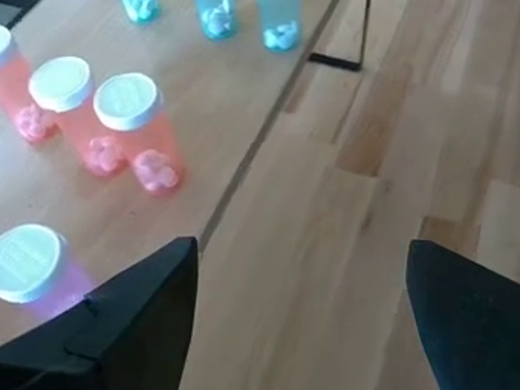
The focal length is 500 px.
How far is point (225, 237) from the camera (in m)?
0.39
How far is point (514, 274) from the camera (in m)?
0.35
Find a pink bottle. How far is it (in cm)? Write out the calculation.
Position in the image: (143, 143)
Edges: (119, 149), (166, 119)
Size in pixels = √((166 - 119)² + (149 - 119)²) = 56 px
Actual size ≈ 2.5 cm
Distance = focal length · actual size / size in pixels = 500 · 2.5 / 56 = 22.3 cm
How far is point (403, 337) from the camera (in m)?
0.34
